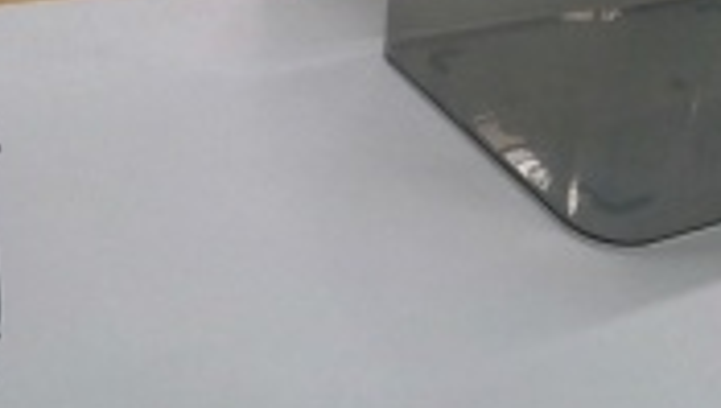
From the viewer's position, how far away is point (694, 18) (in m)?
0.250

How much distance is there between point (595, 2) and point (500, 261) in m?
0.086

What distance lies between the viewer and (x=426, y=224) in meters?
0.302

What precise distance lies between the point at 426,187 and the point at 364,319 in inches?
2.84

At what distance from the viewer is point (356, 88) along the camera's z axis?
0.375m

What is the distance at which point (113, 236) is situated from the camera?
285 millimetres

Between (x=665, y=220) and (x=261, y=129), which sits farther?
(x=261, y=129)

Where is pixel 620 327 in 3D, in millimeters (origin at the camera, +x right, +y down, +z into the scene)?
(75, 35, 268)

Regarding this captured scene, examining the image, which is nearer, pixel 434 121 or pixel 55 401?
pixel 55 401

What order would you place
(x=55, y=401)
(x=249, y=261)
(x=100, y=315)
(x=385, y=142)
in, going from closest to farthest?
(x=55, y=401) < (x=100, y=315) < (x=249, y=261) < (x=385, y=142)

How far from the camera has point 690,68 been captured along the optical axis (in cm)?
26.1

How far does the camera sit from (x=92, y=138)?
33.0cm

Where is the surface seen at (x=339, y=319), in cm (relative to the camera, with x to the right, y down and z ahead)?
(-0.6, 3.3, 26.2)

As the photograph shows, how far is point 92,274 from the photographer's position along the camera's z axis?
269 mm

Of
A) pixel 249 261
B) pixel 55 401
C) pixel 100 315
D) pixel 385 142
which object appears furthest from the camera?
pixel 385 142

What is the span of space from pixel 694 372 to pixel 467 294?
6.5cm

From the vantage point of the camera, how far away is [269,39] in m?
0.410

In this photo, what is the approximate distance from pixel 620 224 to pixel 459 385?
8.5 cm

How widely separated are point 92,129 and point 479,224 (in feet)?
0.489

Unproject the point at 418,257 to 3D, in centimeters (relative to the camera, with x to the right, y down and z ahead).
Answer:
(1.8, 1.6, 28.7)

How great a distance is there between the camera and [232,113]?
13.85 inches

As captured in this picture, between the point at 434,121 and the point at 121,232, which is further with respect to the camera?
the point at 434,121

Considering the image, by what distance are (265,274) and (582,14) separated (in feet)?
0.405
